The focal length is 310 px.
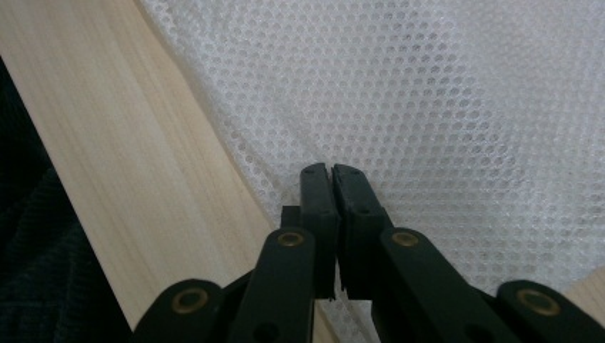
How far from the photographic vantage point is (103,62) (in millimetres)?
123

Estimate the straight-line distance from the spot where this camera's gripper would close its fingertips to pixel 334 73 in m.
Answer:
0.04

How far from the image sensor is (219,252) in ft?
0.37

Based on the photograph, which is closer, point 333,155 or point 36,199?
point 333,155

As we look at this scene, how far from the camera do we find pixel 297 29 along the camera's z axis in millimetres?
120

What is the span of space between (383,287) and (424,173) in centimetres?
4.7

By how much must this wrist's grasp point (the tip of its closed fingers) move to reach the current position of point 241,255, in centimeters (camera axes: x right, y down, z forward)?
(-3.1, 2.4, 0.0)

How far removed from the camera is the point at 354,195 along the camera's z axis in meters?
0.08

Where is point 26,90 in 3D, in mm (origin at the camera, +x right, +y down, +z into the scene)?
(-110, -32, 123)

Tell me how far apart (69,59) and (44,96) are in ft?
0.06

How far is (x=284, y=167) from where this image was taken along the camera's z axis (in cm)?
10.2

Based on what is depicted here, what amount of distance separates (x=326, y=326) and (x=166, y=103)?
0.325 ft

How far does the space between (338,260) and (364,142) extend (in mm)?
41

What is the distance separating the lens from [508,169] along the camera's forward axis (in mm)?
110

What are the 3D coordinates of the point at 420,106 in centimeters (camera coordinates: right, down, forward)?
(4.3, -2.3, 11.2)

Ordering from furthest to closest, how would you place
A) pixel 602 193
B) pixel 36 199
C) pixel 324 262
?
pixel 36 199 > pixel 602 193 > pixel 324 262

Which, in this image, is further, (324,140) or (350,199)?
(324,140)

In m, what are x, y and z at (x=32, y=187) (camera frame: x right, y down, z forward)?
(-0.131, 0.008, 0.150)

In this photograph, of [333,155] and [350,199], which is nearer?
[350,199]

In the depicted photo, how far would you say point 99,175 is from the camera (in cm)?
11.8

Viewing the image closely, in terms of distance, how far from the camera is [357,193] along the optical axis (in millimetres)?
77

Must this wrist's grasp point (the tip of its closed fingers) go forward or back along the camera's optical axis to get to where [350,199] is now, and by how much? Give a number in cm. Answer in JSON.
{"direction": "back", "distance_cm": 3.7}

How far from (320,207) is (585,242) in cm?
8.5

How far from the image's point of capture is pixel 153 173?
0.385ft

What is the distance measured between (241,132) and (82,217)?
69 mm

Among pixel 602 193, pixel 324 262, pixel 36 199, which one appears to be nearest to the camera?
pixel 324 262

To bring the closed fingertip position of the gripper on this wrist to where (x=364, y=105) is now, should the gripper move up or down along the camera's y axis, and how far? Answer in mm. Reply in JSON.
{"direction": "up", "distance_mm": 29}
